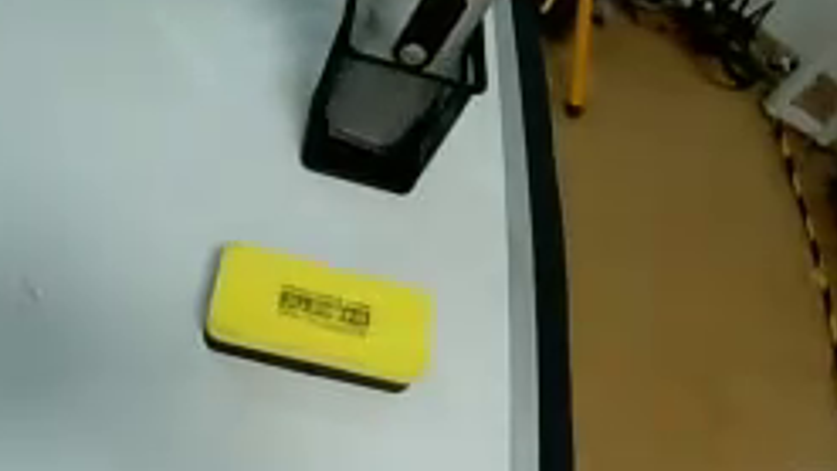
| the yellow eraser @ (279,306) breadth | 5.4 cm. |
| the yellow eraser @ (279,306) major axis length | 10.9 cm. |
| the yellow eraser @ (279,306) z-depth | 34.2 cm. |
